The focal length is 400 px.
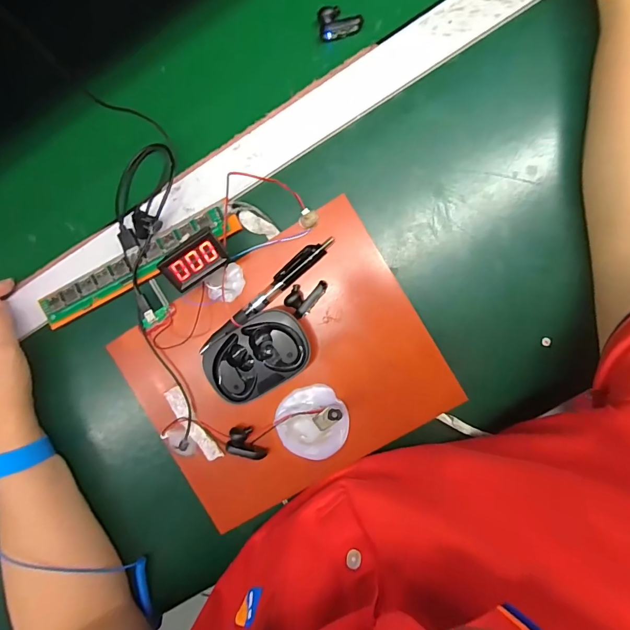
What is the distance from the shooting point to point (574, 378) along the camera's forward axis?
329mm

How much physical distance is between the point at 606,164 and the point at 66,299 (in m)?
0.449

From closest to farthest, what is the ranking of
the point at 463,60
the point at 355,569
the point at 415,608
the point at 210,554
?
1. the point at 415,608
2. the point at 355,569
3. the point at 463,60
4. the point at 210,554

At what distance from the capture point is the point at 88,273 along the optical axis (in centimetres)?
35.7

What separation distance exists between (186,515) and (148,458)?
6.3 centimetres

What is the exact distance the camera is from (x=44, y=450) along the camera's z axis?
365 mm

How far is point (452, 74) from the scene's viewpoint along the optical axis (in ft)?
1.078

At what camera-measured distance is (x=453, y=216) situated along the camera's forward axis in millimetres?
344

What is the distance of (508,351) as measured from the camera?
1.141 ft

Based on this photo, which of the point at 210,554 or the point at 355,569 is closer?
the point at 355,569

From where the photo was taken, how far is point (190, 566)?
381 mm

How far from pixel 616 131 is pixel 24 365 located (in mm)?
511

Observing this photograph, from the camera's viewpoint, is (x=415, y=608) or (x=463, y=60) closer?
(x=415, y=608)

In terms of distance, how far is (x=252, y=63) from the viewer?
35.7cm

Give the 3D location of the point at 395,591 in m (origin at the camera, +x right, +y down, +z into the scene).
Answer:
(0.049, 0.167, 0.243)

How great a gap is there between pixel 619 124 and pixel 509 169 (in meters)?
0.074

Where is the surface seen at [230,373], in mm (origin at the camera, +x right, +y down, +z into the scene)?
(-69, 47, 328)

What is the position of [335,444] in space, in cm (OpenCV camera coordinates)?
(1.7, 11.2, 34.8)

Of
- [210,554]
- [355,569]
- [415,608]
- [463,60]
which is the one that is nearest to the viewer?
[415,608]

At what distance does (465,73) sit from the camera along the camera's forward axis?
32.7cm

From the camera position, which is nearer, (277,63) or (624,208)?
(624,208)

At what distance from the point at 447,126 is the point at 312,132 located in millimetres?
114

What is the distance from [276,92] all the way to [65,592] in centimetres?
46.8
